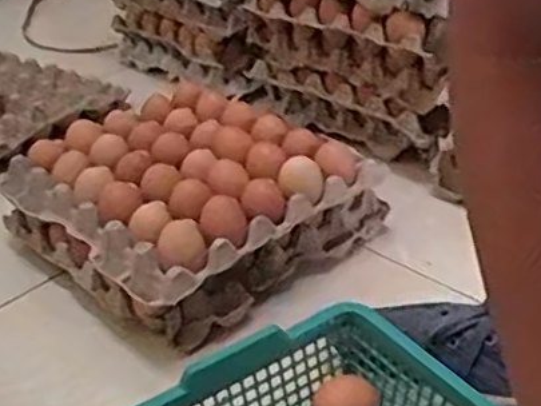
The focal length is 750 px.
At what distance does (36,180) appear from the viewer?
766 millimetres

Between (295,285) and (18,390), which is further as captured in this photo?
(295,285)

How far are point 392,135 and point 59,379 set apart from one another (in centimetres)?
50.9

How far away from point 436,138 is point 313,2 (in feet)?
0.764

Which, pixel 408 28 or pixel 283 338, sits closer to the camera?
pixel 283 338

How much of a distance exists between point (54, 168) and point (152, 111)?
16.2 cm

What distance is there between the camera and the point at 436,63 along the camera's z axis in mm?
824

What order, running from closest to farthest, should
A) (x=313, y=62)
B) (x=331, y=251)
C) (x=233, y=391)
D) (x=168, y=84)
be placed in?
1. (x=233, y=391)
2. (x=331, y=251)
3. (x=313, y=62)
4. (x=168, y=84)

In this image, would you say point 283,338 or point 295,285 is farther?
point 295,285

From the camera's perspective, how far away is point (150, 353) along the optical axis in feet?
2.234

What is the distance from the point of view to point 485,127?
277 mm

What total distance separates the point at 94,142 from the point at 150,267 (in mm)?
212

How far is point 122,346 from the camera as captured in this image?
0.690 m

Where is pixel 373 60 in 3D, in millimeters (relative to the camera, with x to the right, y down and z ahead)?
(121, -167, 892)

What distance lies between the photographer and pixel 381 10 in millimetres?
835

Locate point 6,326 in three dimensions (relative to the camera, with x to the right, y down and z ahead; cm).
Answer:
(-25.0, 11.7, 70.1)

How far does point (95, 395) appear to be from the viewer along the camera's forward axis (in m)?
0.637

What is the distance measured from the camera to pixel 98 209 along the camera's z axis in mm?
698

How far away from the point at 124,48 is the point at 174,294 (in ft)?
2.503

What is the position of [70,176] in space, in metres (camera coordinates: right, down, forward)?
(-0.203, -0.026, 0.752)

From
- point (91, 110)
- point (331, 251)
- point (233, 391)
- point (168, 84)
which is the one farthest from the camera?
point (168, 84)

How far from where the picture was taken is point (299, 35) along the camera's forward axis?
948mm

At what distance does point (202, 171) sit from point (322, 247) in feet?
0.480
